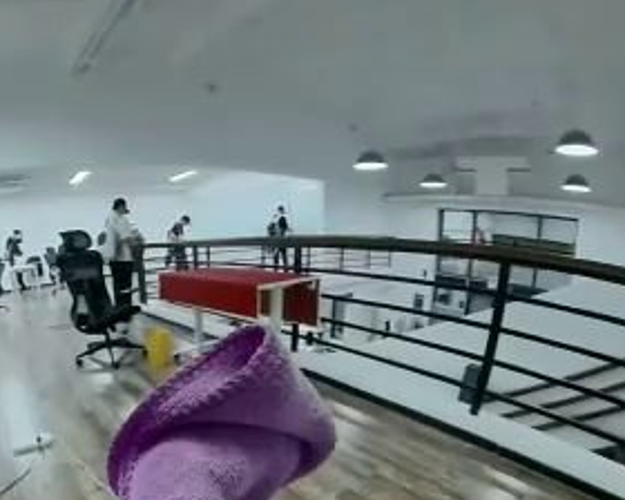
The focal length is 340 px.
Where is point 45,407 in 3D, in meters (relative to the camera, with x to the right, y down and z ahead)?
(-1.641, 0.945, 1.512)

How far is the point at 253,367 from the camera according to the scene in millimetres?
98

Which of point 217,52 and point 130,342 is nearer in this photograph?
point 130,342

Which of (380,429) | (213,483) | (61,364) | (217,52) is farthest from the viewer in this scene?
(217,52)

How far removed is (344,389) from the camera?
2.254m

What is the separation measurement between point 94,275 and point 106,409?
3.723 feet

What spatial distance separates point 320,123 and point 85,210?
3.737 m

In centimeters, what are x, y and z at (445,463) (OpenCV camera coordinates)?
(73.1, 96.1, 153.7)

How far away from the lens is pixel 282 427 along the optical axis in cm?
9.9

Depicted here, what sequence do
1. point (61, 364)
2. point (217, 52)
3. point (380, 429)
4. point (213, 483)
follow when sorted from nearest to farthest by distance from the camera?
1. point (213, 483)
2. point (380, 429)
3. point (61, 364)
4. point (217, 52)

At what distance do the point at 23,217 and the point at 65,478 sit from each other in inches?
189.85

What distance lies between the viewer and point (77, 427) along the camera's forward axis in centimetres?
137.8

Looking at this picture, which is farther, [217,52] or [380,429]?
[217,52]

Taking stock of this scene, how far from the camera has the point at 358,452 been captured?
1.563m

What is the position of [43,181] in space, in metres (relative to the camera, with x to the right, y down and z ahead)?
(-3.885, -1.342, 4.217)

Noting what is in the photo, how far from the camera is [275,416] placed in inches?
3.87

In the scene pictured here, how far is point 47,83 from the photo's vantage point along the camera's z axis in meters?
3.198

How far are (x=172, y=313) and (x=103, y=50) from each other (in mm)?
3230

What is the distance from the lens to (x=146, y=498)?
0.067 metres

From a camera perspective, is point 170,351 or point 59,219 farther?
point 59,219

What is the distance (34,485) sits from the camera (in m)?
0.861

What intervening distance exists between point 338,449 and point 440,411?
72.0 centimetres

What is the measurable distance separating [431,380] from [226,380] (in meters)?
2.367
